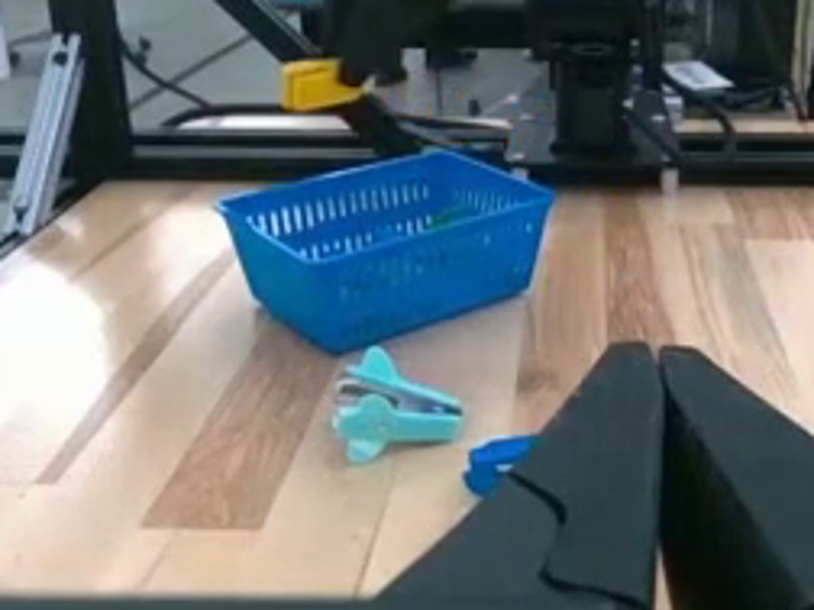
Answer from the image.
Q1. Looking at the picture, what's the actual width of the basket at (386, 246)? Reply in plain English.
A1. I'd put it at 158 mm.

